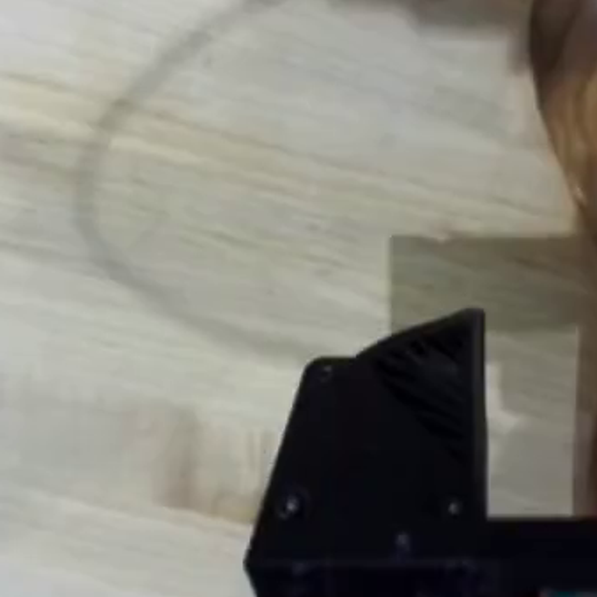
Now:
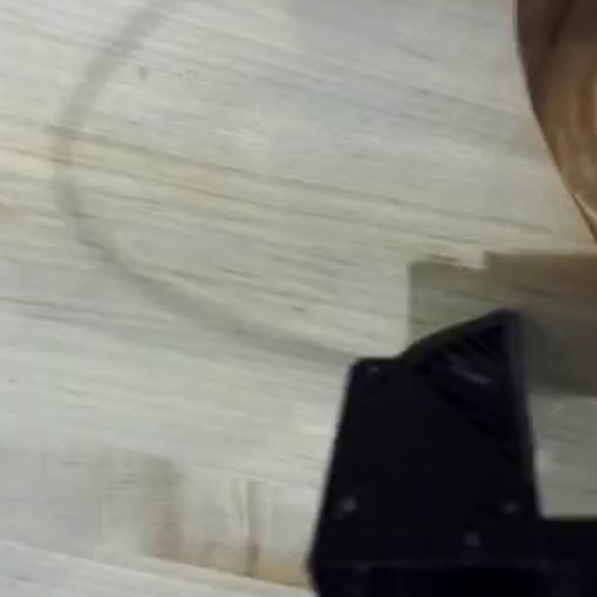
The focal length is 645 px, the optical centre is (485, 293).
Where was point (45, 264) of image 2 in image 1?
[99, 224]
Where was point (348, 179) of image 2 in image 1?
[377, 161]
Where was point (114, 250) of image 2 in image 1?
[164, 214]
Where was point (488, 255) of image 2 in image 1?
[488, 229]
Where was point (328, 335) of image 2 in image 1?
[346, 296]
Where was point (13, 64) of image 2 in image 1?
[93, 47]
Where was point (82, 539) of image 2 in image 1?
[100, 486]
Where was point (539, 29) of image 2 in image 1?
[547, 42]
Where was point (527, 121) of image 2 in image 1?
[533, 116]
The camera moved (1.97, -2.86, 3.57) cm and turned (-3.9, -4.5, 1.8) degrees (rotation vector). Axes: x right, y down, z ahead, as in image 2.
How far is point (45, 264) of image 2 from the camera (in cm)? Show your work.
Same point in image 1: (99, 224)
Lens distortion: small
Corrected for the turn = (99, 224) rotated by (3.9, 4.5, -1.8) degrees = (159, 194)
Disparity in x = 159 - 45 = 114 px
Pixels from centre = 159 - 485 = -326 px
Depth = (focal length * move right - pixels from centre * move ahead) / disparity = (645 * 1.97 - (-326) * 3.57) / 114 = (1270.65 - (-1163.82)) / 114 = 2434.47 / 114 = 21.4 cm
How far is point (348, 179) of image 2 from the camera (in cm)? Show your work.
Same point in image 1: (377, 161)
Lens distortion: small
Corrected for the turn = (377, 161) rotated by (3.9, 4.5, -1.8) degrees = (422, 119)
Disparity in x = 422 - 348 = 74 px
Pixels from centre = 422 - 485 = -63 px
Depth = (focal length * move right - pixels from centre * move ahead) / disparity = (645 * 1.97 - (-63) * 3.57) / 74 = (1270.65 - (-224.91)) / 74 = 1495.56 / 74 = 20.2 cm
